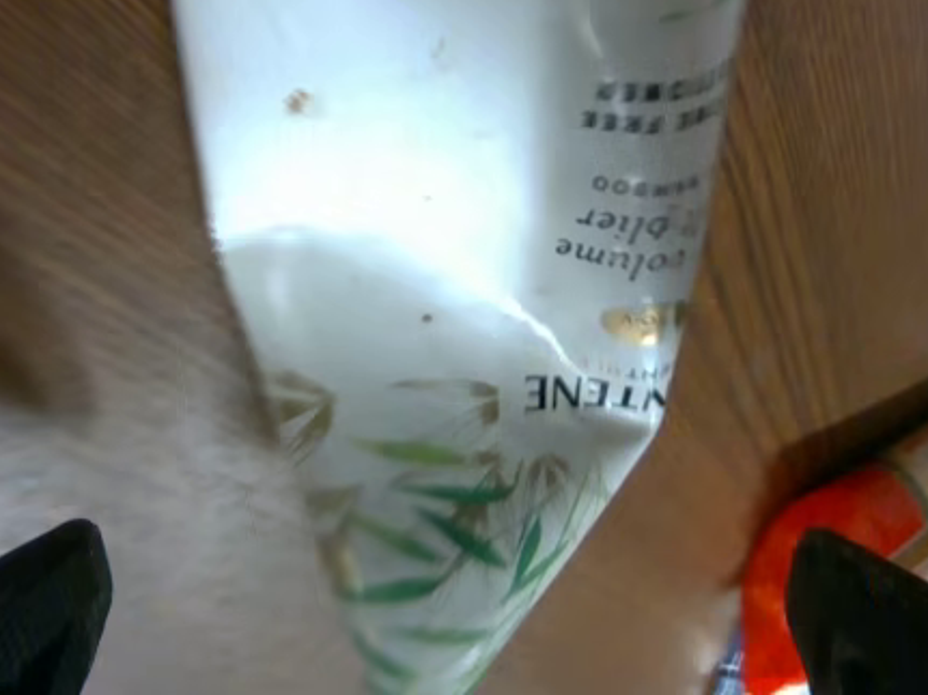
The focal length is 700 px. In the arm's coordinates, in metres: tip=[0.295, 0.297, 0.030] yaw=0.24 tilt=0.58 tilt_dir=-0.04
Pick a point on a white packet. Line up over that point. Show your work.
White packet: at (507, 289)
Where the gripper would land: (397, 497)
Offset right in the picture ~ 0.020 m
Offset up in the picture ~ 0.028 m
Picture right, in the arm's axes = (cos(yaw), sin(yaw)) = (cos(0.24), sin(0.24)) = (0.971, 0.238)
Picture up, in the arm's axes = (-sin(yaw), cos(yaw)) = (-0.238, 0.971)
Move = offset right * picture right + offset up * picture up = 0.020 * (0.971, 0.238) + 0.028 * (-0.238, 0.971) = (0.013, 0.032) m
New position = tip + move = (0.295, 0.297) + (0.013, 0.032) = (0.308, 0.329) m
Length of the move = sqrt(0.013**2 + 0.032**2) = 0.035 m
Already lined up (within 0.02 m)? 0.035 >= 0.02, so no
